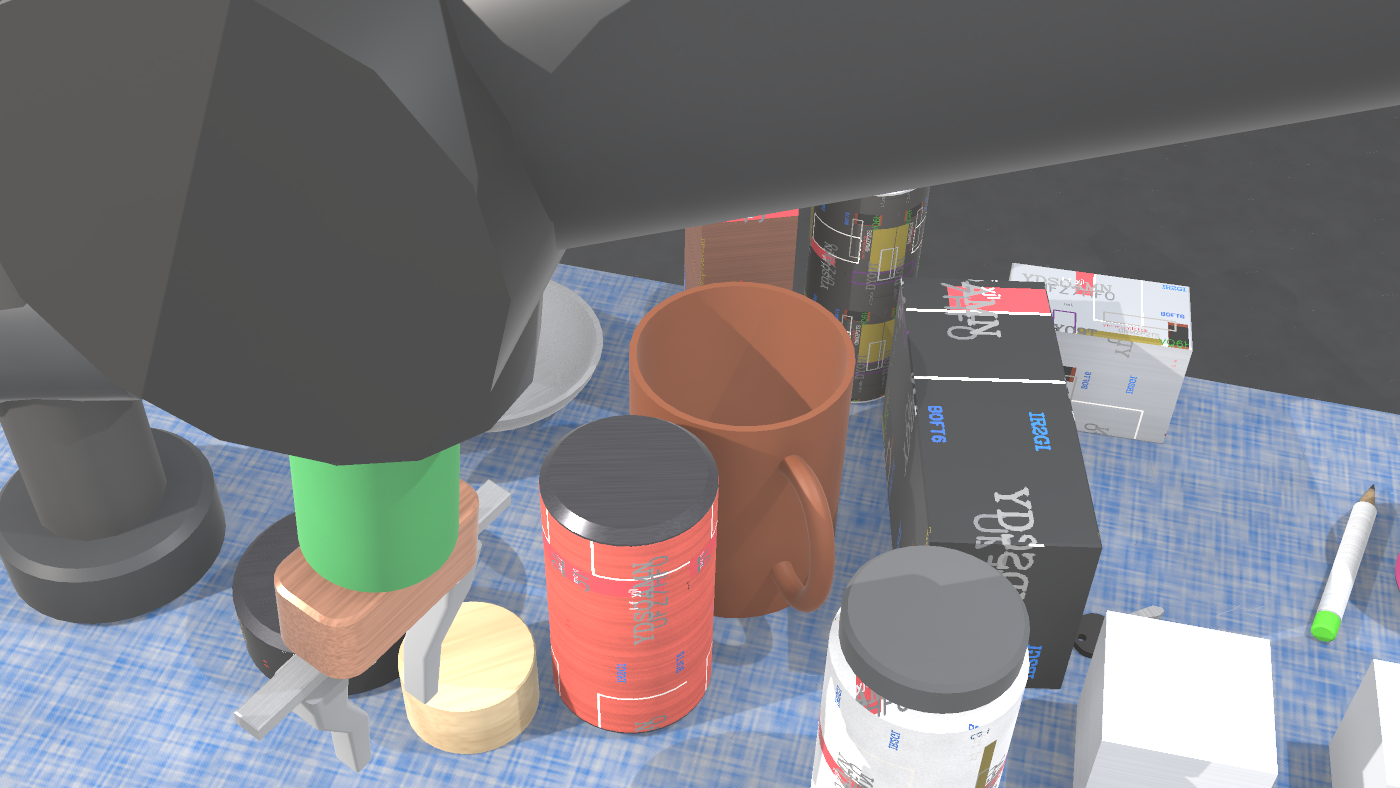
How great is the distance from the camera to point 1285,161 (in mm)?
2512

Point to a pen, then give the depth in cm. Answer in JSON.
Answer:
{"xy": [1345, 568], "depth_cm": 68.3}

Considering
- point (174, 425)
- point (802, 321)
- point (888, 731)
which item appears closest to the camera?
point (888, 731)

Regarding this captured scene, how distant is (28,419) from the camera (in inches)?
23.64

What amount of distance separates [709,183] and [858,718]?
0.306m

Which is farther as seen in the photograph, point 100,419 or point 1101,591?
point 1101,591

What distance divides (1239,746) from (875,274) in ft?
0.869

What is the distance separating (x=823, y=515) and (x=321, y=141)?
0.379m

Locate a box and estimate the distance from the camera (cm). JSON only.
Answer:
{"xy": [992, 449], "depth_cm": 61.9}

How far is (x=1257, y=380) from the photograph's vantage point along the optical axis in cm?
211.9

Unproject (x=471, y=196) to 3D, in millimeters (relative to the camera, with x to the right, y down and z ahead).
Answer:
(-35, -31, 239)

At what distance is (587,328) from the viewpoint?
77.4 cm

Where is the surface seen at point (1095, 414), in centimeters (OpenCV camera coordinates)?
(19.2, 1.0, 74.8)

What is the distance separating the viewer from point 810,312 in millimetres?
651

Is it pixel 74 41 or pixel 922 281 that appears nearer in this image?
pixel 74 41

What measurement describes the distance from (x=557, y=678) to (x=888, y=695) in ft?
0.563

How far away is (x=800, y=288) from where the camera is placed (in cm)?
224.7

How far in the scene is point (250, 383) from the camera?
0.281 meters

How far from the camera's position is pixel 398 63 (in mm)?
232
